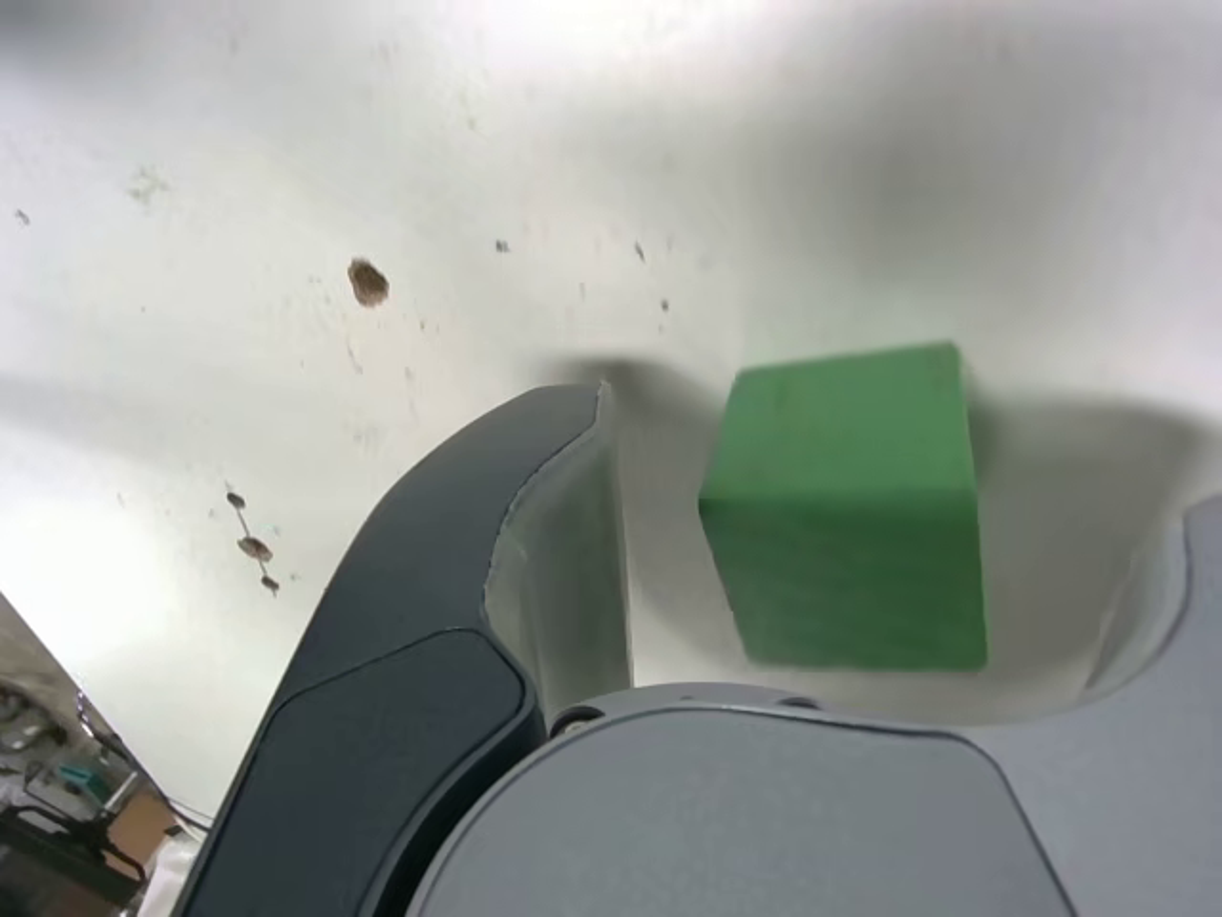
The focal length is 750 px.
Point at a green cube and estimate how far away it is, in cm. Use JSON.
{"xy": [837, 497], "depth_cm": 10.8}
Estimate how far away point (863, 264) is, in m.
0.125
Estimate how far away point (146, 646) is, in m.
0.305
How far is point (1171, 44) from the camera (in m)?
0.097
